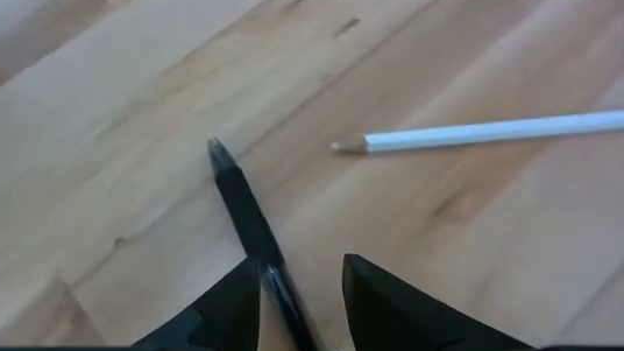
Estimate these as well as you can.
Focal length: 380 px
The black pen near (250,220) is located 3.1 centimetres from the end effector's fingertips.
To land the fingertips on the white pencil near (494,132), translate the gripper 7.8 centimetres to the right, 3.3 centimetres up and 4.9 centimetres forward.
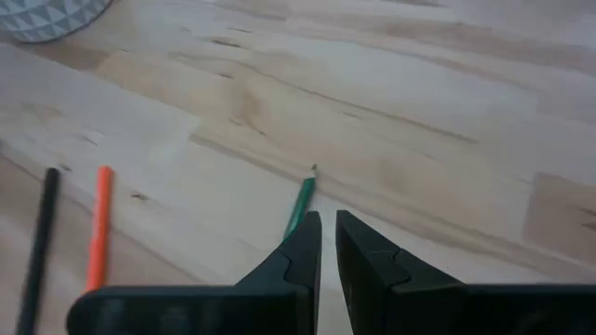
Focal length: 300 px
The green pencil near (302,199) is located 7.3 centimetres from the end effector's fingertips.
